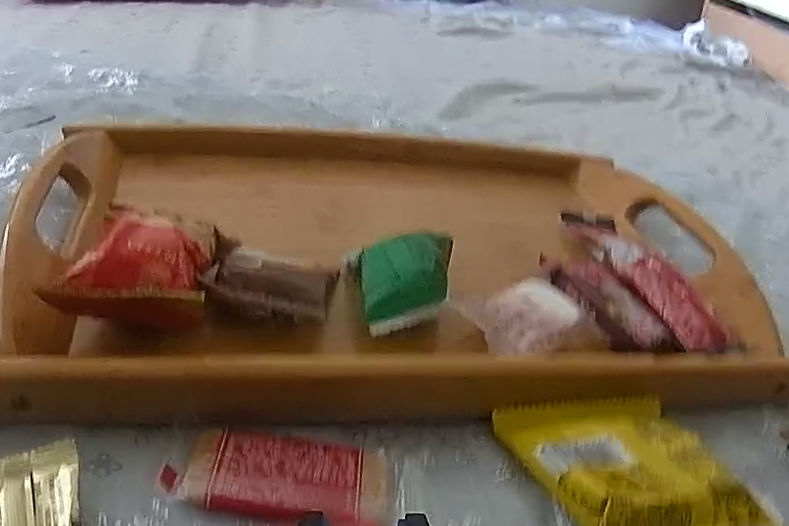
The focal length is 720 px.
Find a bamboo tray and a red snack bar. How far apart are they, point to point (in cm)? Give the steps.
Bamboo tray: at (295, 193), depth ≈ 40.3 cm
Red snack bar: at (242, 473), depth ≈ 22.4 cm
Gap across the image ≈ 13.2 cm
Depth gap = 40.3 − 22.4 = 17.9 cm
Straight-line distance = √(gap across the image² + depth gap²) = √(13.2² + 17.9²) = 22.2 cm
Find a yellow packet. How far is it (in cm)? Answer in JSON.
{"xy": [635, 481], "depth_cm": 21.8}
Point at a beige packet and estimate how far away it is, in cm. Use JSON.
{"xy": [19, 498], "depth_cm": 19.5}
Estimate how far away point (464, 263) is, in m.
0.363
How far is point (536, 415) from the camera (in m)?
0.263
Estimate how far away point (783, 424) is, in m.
0.294
